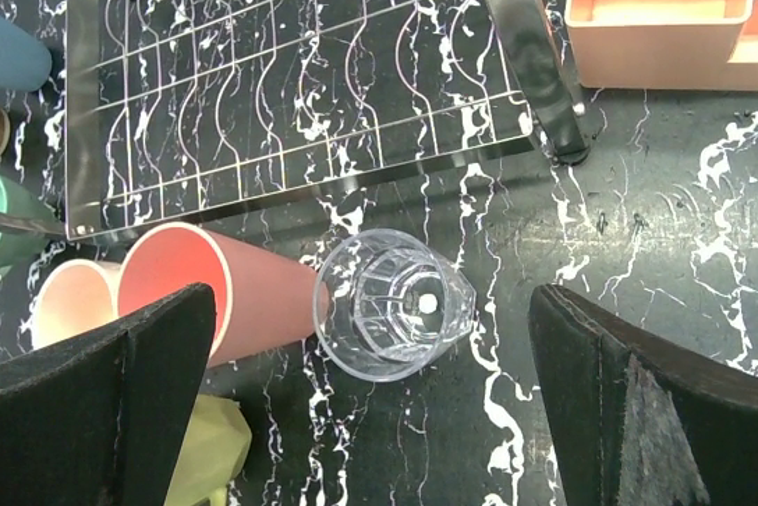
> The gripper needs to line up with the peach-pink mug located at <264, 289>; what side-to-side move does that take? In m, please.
left: 0.073
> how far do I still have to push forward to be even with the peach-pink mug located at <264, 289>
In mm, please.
102
